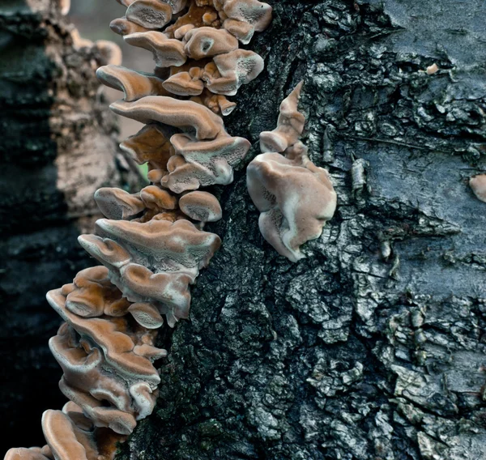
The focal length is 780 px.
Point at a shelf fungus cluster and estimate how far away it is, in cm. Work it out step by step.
Pixel: (289, 185)
Opposite edges: (283, 101), (296, 260)
Apparent size = sqrt((296 - 283)**2 + (260 - 101)**2) = 160 px
Real size ~ 7.0 cm
Depth = focal length * real size / apparent size = 780 * 7.0 / 160 = 34.1 cm
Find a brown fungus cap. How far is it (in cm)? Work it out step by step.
Pixel: (157, 253)
Opposite edges: (79, 237), (198, 273)
Apparent size = sqrt((198 - 79)**2 + (273 - 237)**2) = 124 px
Real size ~ 5.8 cm
Depth = focal length * real size / apparent size = 780 * 5.8 / 124 = 36.5 cm
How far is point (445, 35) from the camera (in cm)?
33.3
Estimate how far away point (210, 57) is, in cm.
37.0
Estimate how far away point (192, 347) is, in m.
0.371
